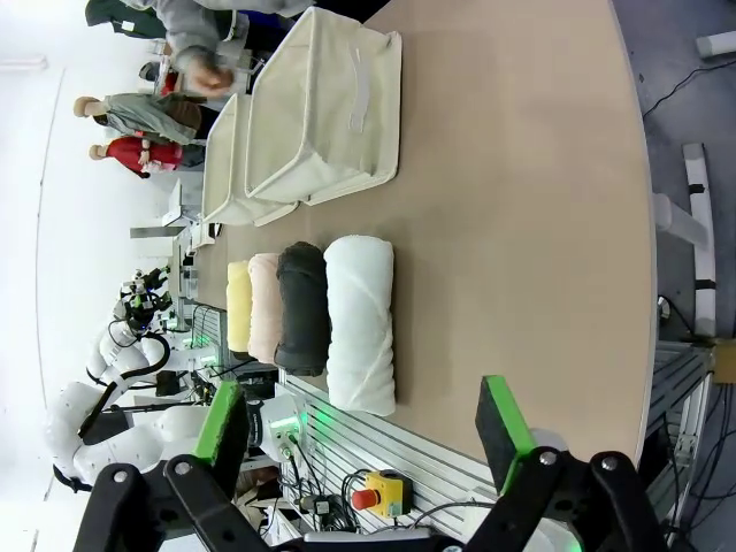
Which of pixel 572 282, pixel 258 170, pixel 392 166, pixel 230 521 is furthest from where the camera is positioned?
pixel 258 170

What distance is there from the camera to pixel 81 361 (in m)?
3.901

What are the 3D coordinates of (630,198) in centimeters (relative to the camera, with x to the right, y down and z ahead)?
(19.6, -6.4, 26.6)

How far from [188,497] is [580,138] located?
35.2 cm

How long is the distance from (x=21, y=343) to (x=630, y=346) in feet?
17.006

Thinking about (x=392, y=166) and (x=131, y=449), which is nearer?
(x=392, y=166)

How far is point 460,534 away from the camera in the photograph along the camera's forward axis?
0.589 metres

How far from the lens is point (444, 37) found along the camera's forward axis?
0.432 metres

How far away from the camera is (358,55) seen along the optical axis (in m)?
0.476

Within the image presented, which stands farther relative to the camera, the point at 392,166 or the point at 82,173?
the point at 82,173

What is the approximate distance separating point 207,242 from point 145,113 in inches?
40.49

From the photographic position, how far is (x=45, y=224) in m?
3.709

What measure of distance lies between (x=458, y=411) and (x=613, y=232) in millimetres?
242

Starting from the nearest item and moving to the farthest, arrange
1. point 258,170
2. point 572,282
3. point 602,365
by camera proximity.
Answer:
point 602,365
point 572,282
point 258,170

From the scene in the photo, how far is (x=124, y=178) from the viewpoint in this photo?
437.2 centimetres

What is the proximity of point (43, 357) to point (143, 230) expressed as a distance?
293.6 centimetres

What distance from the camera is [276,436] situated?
3.483 ft

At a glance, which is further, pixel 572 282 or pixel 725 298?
pixel 725 298

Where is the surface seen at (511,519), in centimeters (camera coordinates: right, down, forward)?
(3.3, 5.5, 8.2)

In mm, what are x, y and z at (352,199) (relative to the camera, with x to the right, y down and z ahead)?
(-26, -124, 606)

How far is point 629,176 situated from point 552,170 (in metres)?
0.074

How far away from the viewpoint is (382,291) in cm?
48.5

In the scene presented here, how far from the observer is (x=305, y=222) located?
0.757 m
